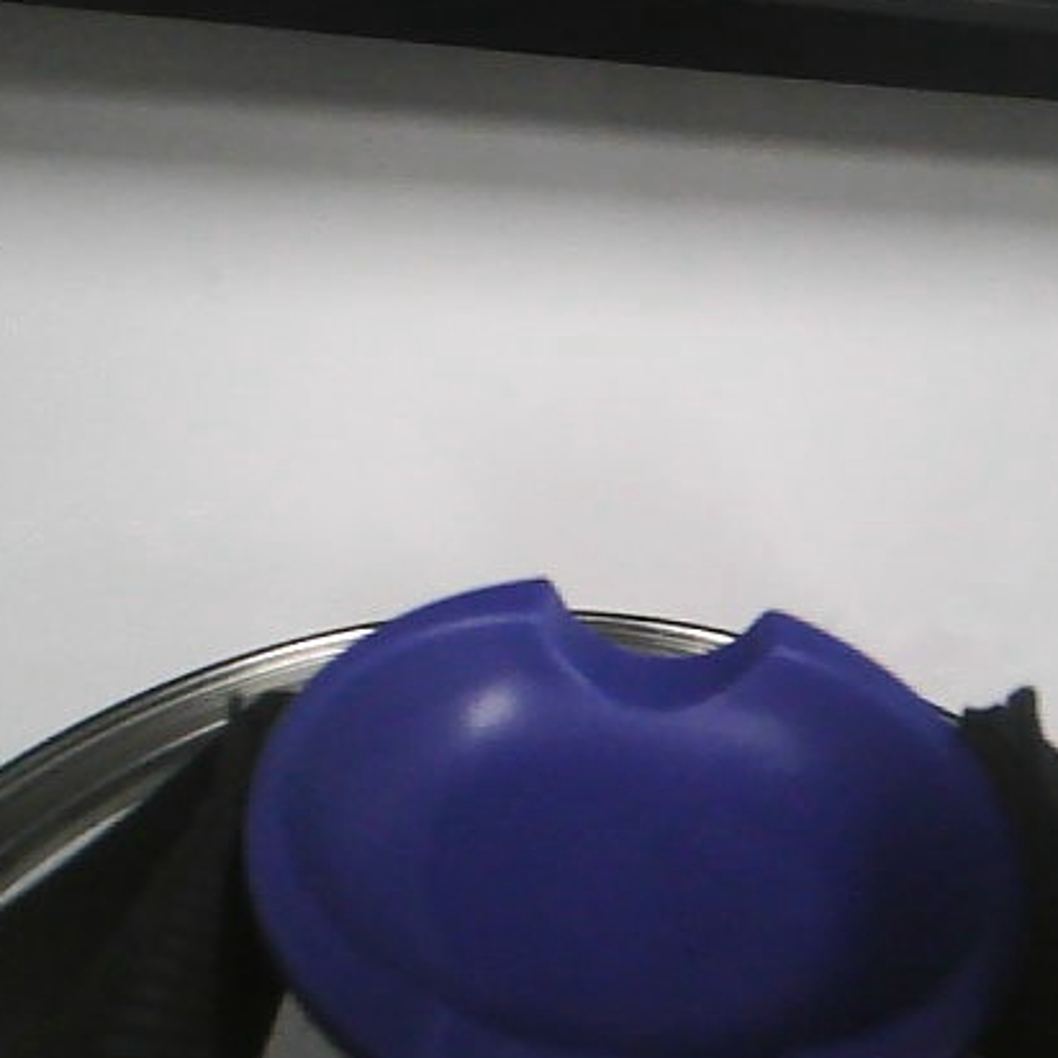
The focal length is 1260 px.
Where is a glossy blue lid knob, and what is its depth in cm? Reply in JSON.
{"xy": [615, 841], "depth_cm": 10.8}
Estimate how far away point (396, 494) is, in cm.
39.2
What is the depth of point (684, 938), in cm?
10.1
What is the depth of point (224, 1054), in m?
0.090
